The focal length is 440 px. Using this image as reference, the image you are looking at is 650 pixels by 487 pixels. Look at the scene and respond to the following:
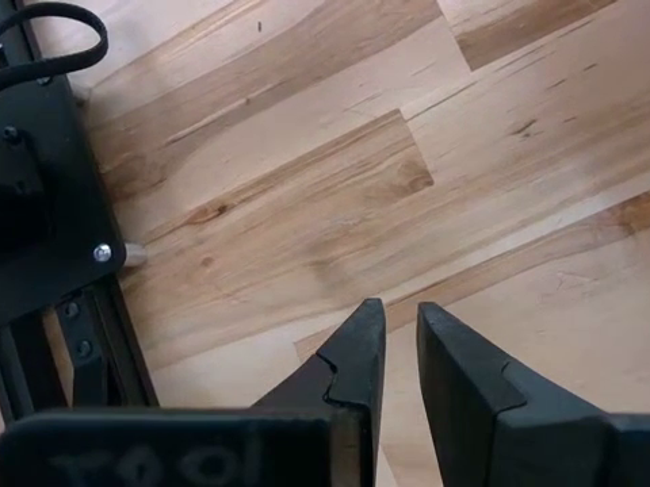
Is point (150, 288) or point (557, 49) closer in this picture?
point (557, 49)

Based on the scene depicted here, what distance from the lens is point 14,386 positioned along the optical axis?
245 millimetres

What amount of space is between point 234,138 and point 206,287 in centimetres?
8.2

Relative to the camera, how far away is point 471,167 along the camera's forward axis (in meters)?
0.209

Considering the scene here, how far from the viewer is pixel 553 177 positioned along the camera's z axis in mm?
198

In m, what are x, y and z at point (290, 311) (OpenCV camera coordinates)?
(-0.017, 0.035, 0.228)

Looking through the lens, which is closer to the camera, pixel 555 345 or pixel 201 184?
pixel 555 345

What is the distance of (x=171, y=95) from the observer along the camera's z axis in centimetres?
25.8

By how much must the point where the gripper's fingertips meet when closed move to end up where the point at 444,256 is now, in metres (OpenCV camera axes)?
(0.038, -0.014, 0.101)

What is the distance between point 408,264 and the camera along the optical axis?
21.4 cm

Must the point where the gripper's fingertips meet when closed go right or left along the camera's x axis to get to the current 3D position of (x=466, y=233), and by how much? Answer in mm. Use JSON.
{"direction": "right", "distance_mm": 49}

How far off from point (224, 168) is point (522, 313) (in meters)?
0.171

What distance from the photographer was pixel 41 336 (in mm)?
260

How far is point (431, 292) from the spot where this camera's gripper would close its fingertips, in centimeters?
10.6

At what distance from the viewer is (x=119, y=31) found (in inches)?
10.68

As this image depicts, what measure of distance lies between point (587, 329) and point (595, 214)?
5.3 cm

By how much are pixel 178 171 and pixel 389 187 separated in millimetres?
119

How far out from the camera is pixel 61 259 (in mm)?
238

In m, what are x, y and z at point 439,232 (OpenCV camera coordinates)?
(0.056, -0.006, 0.211)

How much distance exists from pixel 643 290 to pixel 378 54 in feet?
0.561

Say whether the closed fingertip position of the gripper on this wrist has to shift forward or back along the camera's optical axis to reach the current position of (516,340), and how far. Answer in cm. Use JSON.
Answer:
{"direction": "forward", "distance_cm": 8.9}

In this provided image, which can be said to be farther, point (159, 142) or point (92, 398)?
point (159, 142)

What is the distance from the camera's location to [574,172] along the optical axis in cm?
19.6

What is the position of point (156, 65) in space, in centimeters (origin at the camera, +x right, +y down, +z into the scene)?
(-9.7, -10.3, 26.3)

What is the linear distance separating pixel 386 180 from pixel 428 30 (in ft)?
0.264
